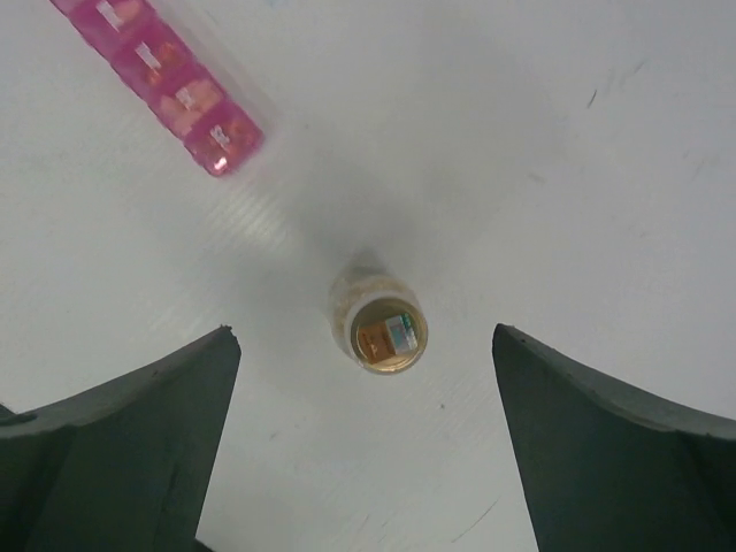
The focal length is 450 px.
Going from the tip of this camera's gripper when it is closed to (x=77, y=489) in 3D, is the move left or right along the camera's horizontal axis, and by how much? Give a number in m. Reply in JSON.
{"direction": "left", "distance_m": 0.041}

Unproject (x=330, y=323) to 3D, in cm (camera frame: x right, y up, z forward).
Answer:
(-2.3, -3.1, 30.7)

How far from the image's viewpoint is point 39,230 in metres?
0.271

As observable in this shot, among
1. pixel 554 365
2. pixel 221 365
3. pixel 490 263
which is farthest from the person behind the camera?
pixel 490 263

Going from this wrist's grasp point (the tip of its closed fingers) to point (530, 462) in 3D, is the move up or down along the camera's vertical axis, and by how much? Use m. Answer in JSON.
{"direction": "down", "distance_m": 0.030}

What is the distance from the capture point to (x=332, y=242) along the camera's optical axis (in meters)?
0.301

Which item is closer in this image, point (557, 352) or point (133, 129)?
point (557, 352)

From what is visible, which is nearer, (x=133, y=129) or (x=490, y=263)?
(x=133, y=129)

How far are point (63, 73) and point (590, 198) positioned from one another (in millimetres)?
361

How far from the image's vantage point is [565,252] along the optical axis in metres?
0.334

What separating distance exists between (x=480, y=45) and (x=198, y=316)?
264 millimetres

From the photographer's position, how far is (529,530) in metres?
0.354

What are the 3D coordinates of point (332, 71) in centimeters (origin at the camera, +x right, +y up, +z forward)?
(-2.0, 13.5, 28.9)

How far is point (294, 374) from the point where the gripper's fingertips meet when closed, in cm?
17.1

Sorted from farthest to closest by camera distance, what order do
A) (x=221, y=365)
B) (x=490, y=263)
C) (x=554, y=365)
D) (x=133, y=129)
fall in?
1. (x=490, y=263)
2. (x=133, y=129)
3. (x=221, y=365)
4. (x=554, y=365)

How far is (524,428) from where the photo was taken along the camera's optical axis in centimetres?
11.7

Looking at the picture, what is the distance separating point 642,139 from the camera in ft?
1.090

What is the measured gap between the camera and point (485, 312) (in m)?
0.328

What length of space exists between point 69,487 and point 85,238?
0.835 ft

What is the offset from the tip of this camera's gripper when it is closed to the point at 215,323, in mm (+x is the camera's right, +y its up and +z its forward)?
(-97, -12, 144)

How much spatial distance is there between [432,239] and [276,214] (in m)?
0.109

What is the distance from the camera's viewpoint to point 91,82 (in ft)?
0.876

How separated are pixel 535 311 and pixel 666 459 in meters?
0.288

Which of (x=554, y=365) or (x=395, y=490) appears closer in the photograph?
(x=554, y=365)

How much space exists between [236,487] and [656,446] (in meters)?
0.302

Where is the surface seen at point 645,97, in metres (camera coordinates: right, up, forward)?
(0.211, 0.135, 0.328)

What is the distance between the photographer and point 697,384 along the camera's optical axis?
1.209ft
